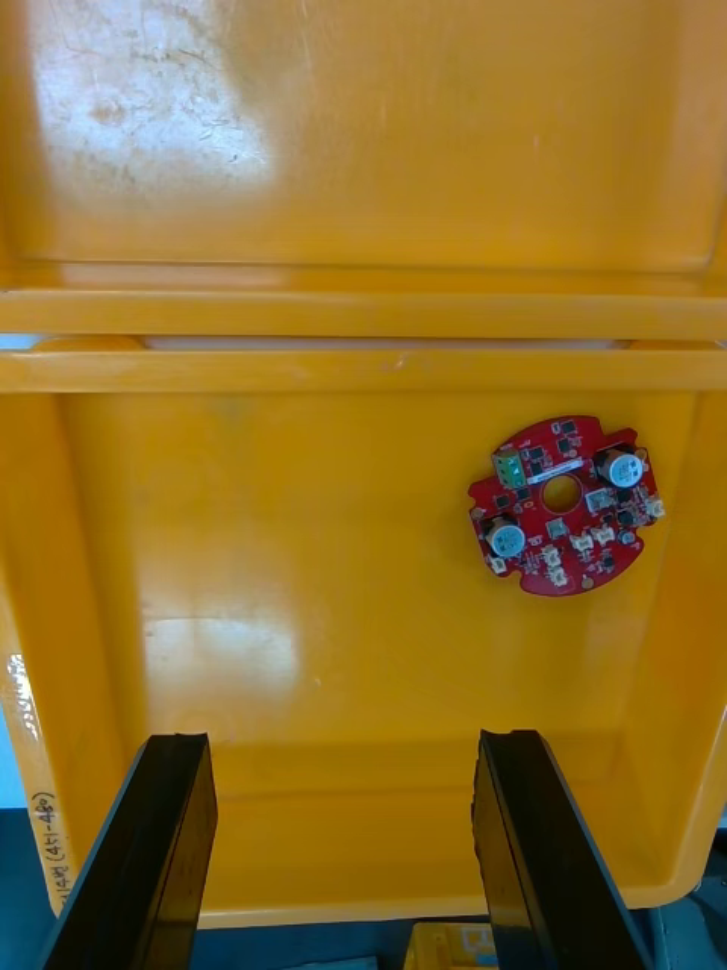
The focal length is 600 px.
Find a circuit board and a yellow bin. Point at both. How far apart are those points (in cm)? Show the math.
Circuit board: at (609, 490), depth: about 29.1 cm
Yellow bin: at (309, 564), depth: about 30.7 cm
Gap across the image: about 15.3 cm
Depth gap = 30.7 - 29.1 = 1.6 cm
Straight-line distance = sqrt(gap across the image^2 + depth gap^2) = sqrt(15.3^2 + 1.6^2) = 15.4 cm
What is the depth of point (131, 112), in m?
0.229
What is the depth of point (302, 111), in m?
0.232
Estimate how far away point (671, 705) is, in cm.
31.5
